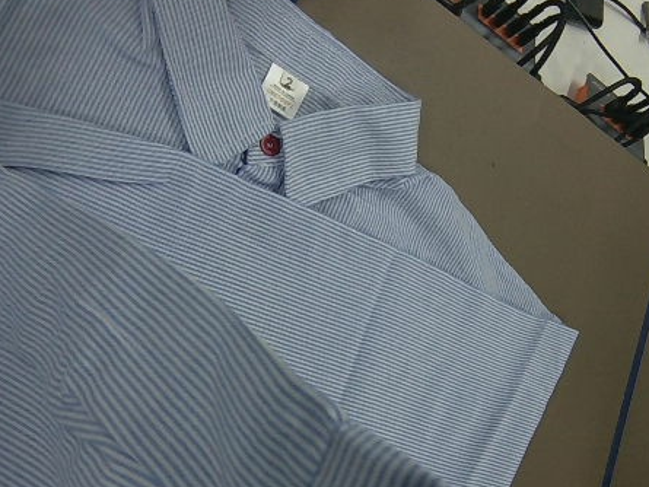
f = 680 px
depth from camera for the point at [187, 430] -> 8.1in
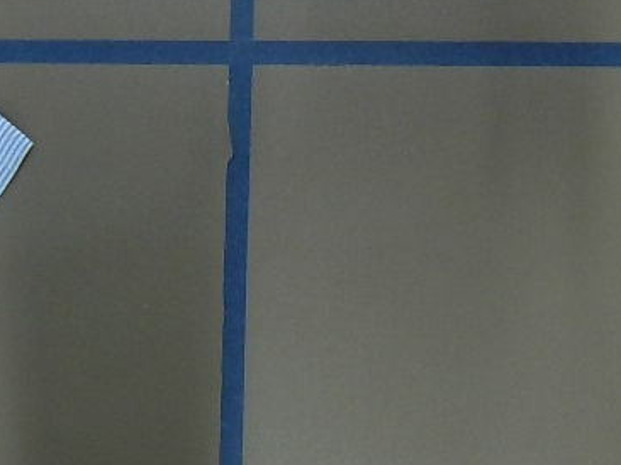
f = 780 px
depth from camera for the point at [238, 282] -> 13.0in
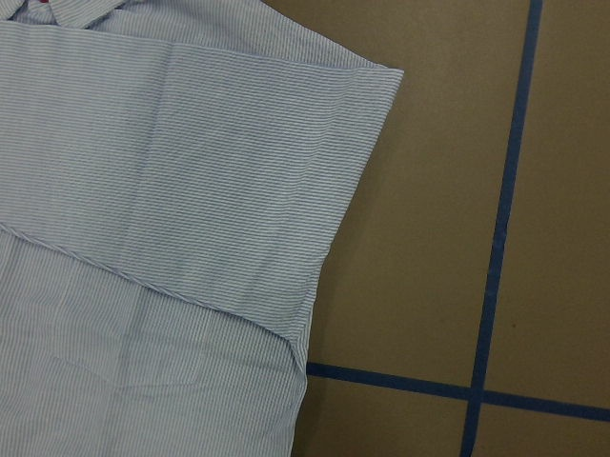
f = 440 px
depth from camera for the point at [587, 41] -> 13.7in
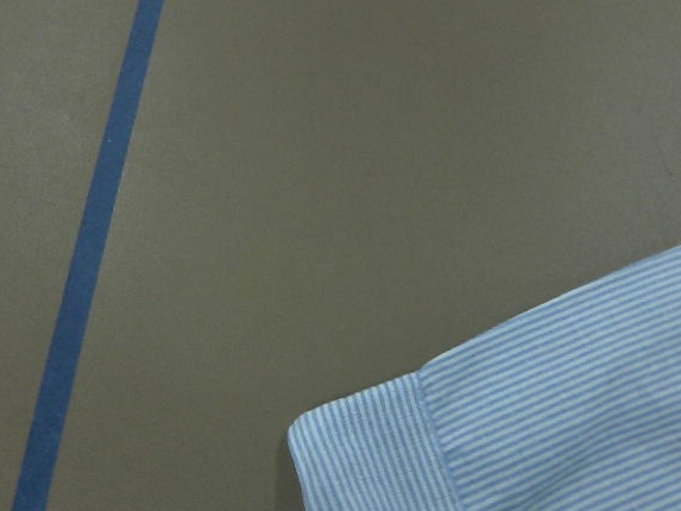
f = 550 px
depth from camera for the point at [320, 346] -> 7.1in
